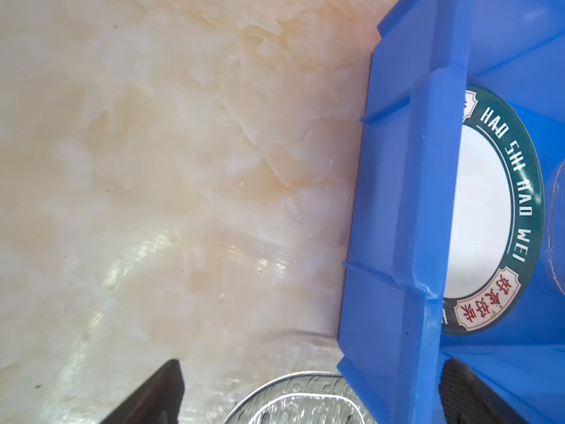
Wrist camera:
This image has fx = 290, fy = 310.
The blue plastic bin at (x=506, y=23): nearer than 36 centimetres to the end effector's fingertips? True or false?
true
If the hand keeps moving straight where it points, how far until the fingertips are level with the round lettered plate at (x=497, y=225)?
15.7 centimetres
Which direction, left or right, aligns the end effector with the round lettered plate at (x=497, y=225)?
right
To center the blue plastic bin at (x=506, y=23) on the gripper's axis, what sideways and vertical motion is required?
right by 12.8 centimetres / up by 10.4 centimetres
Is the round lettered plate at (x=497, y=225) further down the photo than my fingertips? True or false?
false
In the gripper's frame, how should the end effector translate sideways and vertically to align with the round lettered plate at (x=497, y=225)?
right by 16.6 centimetres / down by 3.9 centimetres
